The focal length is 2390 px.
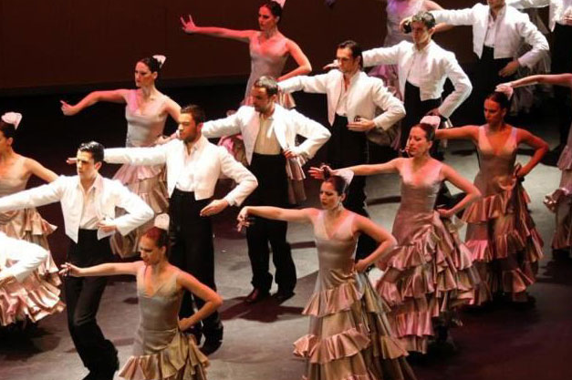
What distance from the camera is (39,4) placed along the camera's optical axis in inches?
867

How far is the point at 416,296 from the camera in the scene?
40.9 ft

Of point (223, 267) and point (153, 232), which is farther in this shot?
point (223, 267)

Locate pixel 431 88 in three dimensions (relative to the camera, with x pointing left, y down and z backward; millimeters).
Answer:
(-963, -668, -15785)

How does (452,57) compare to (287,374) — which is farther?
(452,57)

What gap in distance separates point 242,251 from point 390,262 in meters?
3.25

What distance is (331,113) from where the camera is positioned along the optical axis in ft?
49.3

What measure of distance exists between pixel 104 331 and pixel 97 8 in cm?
923

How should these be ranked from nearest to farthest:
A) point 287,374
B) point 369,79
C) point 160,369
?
point 160,369 → point 287,374 → point 369,79

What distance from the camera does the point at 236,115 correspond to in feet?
46.6

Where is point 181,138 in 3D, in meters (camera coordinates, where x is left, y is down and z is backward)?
(0.58, -0.29, -13.12)

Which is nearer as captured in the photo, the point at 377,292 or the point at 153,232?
the point at 153,232

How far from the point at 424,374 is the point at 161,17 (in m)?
10.8

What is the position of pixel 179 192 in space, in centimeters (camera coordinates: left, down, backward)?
(58, 1, -1304)

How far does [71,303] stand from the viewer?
12.2m

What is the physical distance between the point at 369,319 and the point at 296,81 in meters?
3.78

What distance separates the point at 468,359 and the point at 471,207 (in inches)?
57.8

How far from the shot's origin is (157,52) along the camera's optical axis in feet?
74.8

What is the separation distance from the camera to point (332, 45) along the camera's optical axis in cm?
2373

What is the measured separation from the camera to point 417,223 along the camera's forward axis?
41.4 feet

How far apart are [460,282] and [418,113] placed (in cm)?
351

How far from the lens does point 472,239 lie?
1392 cm

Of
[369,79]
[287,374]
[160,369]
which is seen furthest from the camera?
[369,79]
